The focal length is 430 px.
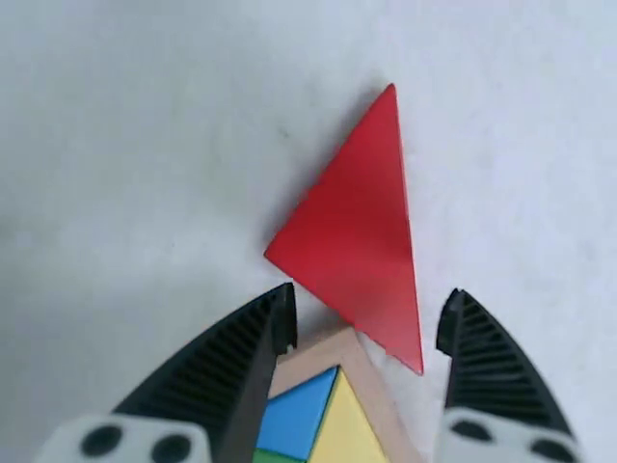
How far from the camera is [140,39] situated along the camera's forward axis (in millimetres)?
135

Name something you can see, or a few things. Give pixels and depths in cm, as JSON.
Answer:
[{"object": "red triangle", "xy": [361, 231], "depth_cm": 14.5}]

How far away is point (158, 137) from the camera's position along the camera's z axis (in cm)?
14.0

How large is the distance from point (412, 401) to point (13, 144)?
0.160 meters

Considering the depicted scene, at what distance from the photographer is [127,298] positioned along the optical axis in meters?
0.149

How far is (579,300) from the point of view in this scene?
0.152 meters

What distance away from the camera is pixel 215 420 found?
8.0cm

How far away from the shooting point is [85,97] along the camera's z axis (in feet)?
0.450

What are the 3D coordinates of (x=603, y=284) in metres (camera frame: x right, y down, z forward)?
(0.099, 0.018, 0.152)

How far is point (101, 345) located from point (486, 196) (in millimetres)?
141

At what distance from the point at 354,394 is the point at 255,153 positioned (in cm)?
9.0

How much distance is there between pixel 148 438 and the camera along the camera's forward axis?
7.1cm

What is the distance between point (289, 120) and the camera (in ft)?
0.458

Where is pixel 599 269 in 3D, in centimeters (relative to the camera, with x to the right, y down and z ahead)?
(9.7, 1.3, 15.1)

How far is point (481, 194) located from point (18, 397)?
0.177 meters
